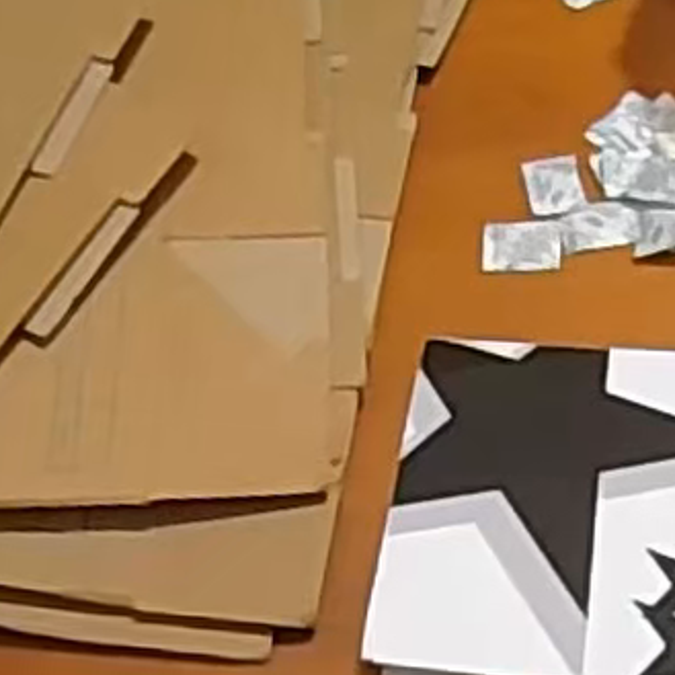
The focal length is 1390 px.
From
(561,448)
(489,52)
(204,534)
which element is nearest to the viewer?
(561,448)

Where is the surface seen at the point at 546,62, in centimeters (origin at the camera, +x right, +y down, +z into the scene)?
(11.8, -15.6, 77.2)

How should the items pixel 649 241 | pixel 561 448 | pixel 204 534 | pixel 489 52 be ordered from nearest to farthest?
pixel 561 448 → pixel 204 534 → pixel 649 241 → pixel 489 52

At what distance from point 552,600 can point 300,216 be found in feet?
0.923

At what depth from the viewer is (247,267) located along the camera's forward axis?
680 mm

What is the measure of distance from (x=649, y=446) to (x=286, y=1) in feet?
1.210

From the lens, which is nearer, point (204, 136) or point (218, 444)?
point (218, 444)

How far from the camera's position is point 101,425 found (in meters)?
0.644

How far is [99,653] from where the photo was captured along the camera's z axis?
0.624 m

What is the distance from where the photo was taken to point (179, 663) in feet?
2.025

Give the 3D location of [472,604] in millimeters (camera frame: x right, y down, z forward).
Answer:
(47, 92, 488)

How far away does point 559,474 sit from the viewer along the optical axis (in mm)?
519

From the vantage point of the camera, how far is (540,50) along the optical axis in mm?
776

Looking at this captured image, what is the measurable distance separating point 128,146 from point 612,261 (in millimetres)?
248

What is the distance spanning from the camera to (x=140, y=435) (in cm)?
64.3

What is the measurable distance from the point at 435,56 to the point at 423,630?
0.388m

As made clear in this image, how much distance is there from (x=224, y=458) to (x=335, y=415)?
5.4cm

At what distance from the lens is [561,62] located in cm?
77.1

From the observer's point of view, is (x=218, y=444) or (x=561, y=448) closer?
(x=561, y=448)

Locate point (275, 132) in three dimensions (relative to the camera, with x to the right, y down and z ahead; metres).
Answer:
(-0.031, -0.106, 0.723)

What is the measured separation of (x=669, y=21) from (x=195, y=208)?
0.299 m

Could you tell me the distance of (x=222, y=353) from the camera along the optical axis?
0.660m
